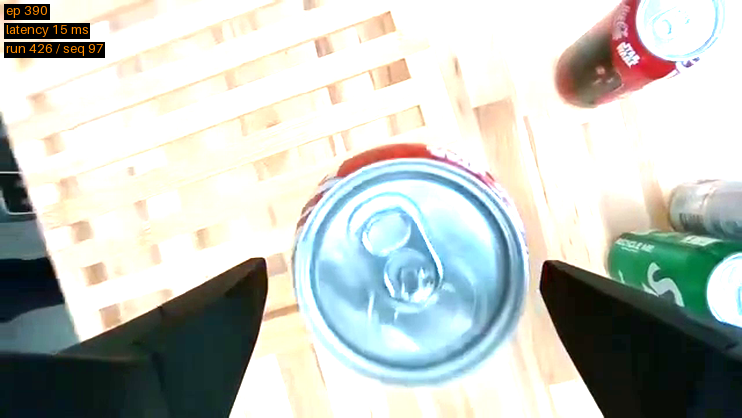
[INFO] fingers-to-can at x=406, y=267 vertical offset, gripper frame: 13 millimeters up
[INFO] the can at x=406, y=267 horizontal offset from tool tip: 4 millimeters to the left
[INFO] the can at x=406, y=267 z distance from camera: 86 millimeters
